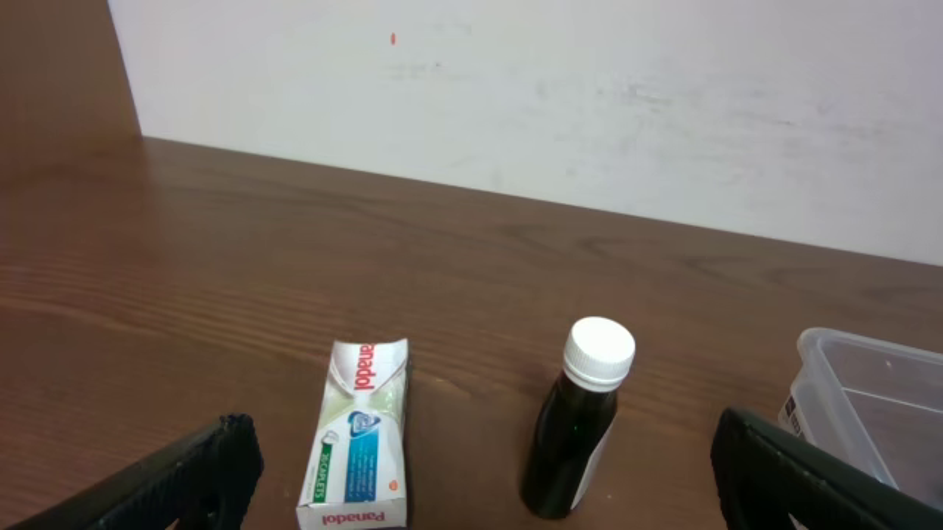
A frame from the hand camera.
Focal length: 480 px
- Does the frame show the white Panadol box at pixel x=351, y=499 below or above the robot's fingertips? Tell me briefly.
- The white Panadol box at pixel x=351, y=499 appears below the robot's fingertips in the frame.
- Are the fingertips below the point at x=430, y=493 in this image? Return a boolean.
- False.
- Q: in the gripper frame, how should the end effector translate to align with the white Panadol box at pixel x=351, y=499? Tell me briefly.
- Shift it 58 millimeters to the left and 125 millimeters down.
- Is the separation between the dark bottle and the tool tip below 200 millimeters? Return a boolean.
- True
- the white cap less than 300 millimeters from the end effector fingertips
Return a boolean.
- True
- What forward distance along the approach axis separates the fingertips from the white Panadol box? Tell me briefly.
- 82 millimeters from the fingertips.
